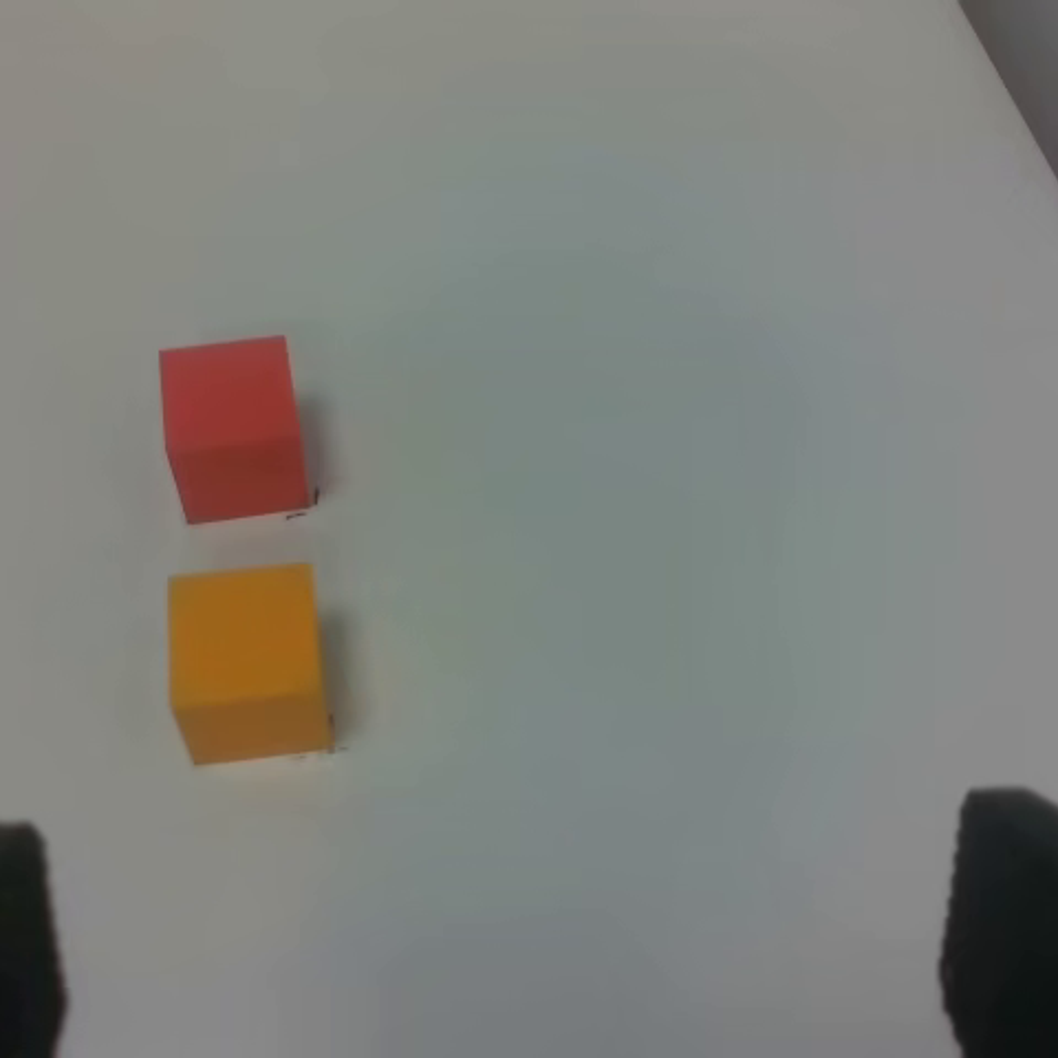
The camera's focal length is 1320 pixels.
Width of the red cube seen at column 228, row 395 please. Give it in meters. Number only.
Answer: 0.039
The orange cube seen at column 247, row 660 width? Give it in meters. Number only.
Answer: 0.040
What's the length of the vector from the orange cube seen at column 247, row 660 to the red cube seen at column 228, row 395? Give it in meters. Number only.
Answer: 0.091
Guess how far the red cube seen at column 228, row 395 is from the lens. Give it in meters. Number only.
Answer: 0.403
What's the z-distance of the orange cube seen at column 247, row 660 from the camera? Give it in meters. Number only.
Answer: 0.354
